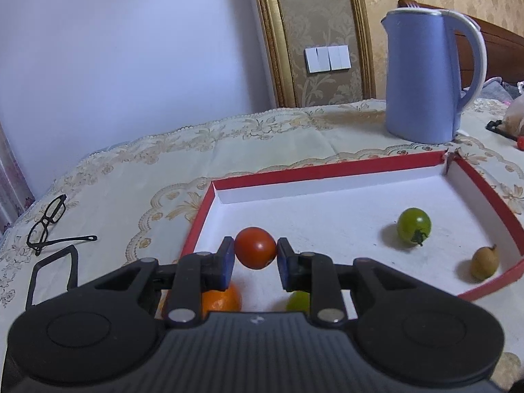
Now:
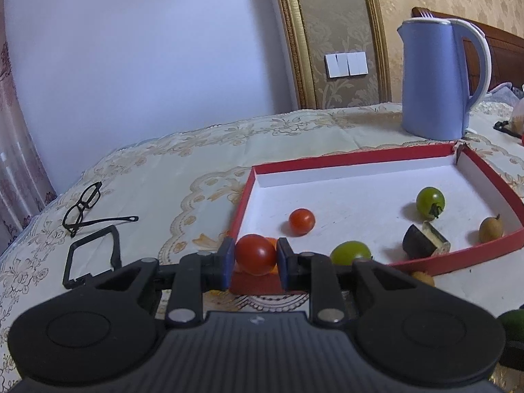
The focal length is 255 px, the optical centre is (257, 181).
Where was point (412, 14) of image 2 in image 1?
[399, 5]
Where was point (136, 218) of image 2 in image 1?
[95, 238]
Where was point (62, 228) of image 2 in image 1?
[28, 246]
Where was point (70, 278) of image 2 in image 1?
[33, 302]
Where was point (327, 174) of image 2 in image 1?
[296, 189]
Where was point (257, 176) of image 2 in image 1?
[217, 192]
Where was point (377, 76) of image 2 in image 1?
[360, 70]
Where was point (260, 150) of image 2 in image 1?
[228, 157]
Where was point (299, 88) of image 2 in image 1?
[277, 84]
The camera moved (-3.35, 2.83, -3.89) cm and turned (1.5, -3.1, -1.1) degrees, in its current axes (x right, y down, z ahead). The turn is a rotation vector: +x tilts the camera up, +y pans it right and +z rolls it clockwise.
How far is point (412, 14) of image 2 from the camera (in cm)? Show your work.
Match in image 1: (399, 5)
Lens distortion: too large to triangulate
Estimated depth ≈ 81.8 cm
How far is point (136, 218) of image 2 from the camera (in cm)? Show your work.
Match in image 1: (95, 238)
Lens distortion: too large to triangulate
Estimated depth ≈ 35.0 cm
